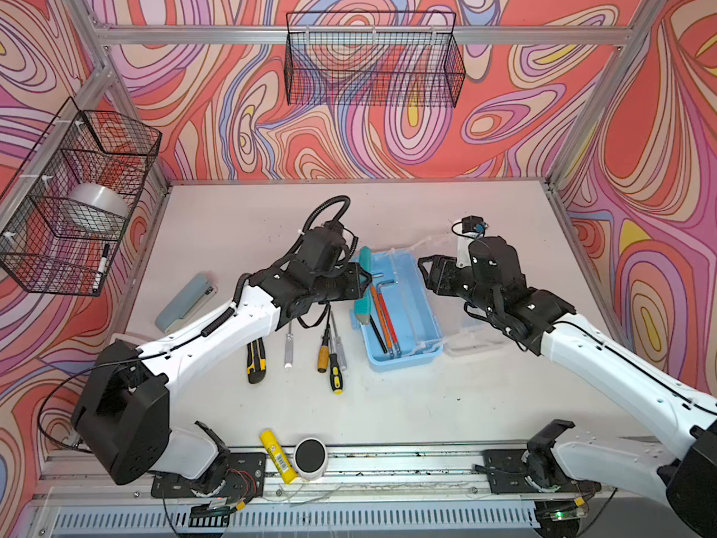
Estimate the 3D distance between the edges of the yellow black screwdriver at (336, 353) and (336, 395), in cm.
8.2
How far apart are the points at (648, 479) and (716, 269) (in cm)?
44.4
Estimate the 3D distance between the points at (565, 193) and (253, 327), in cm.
107.7
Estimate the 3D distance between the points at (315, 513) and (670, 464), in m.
0.536
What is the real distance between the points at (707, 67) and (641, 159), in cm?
21.5
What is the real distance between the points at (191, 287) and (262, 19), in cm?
63.1
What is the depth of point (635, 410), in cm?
47.1
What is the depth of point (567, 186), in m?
1.235
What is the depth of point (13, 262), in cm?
63.9
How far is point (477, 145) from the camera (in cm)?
118.4
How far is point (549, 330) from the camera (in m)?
0.544
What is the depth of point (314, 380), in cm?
85.1
